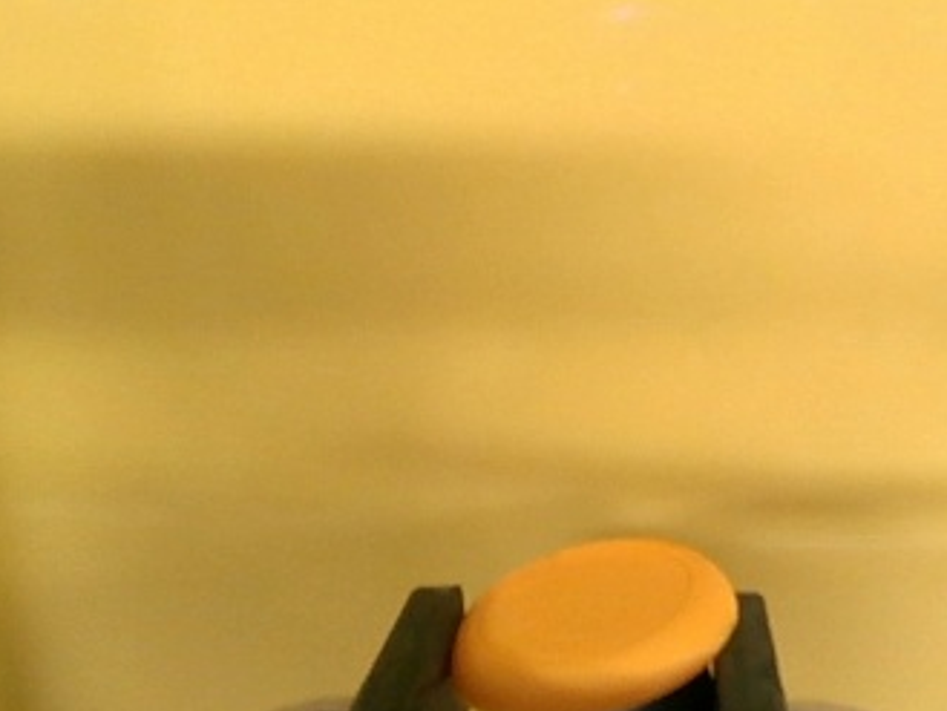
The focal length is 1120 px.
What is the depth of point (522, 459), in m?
0.192
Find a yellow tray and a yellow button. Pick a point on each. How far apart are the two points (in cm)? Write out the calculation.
Yellow tray: pixel (318, 159), depth ≈ 17.8 cm
Yellow button: pixel (591, 631), depth ≈ 14.3 cm
Gap across the image ≈ 7.9 cm
Depth gap = 17.8 − 14.3 = 3.5 cm
Distance = √(gap across the image² + depth gap²) = √(7.9² + 3.5²) = 8.6 cm
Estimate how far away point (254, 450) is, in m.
0.192
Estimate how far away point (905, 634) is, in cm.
20.1
